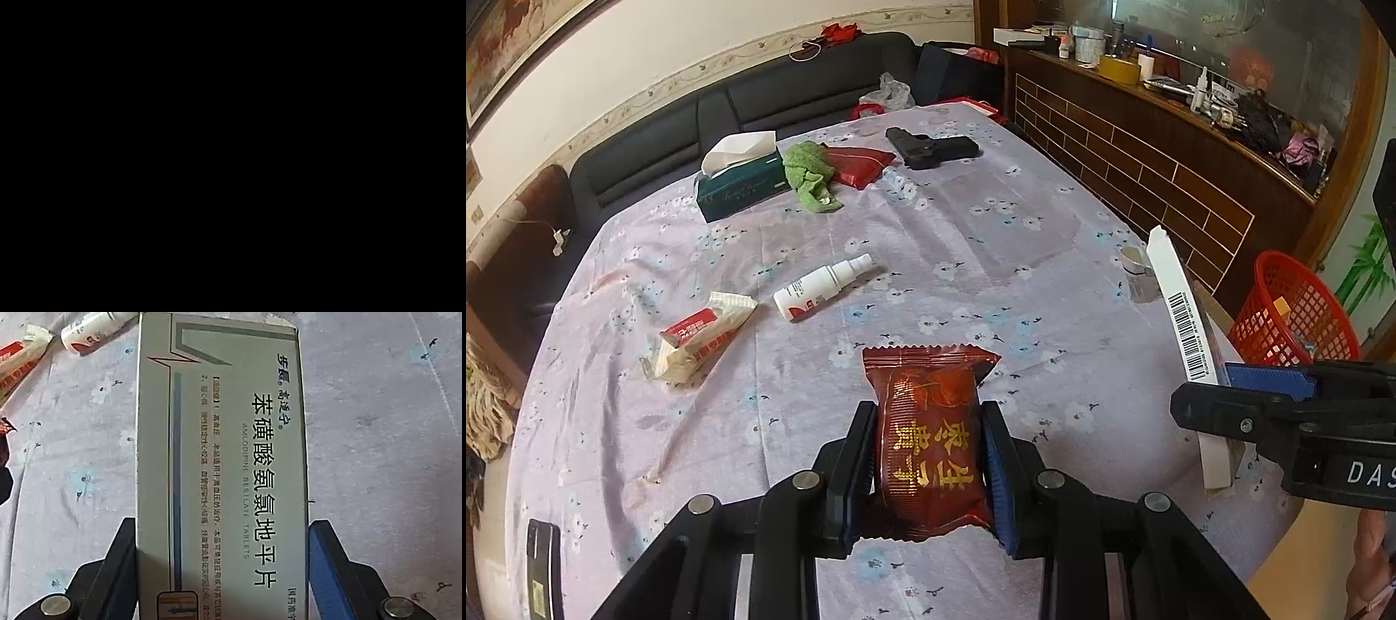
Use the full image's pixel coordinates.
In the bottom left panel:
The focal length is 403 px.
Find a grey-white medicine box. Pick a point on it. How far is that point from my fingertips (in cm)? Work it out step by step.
Where the fingertips would meet: at (226, 533), depth ≈ 12.9 cm
Grey-white medicine box: at (221, 489), depth ≈ 10.4 cm
Forward = object depth - fingertip depth = 10.4 - 12.9 = -2.5 cm
Right of the fingertips ≈ -0.2 cm
Down from the fingertips ≈ -1.9 cm
Straight-line distance = √(forward² + right² + down²) = √((-2.5)² + (-0.2)² + (-1.9)²) = 3.1 cm
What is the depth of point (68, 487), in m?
0.295
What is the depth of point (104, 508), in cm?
27.3
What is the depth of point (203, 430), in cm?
10.7
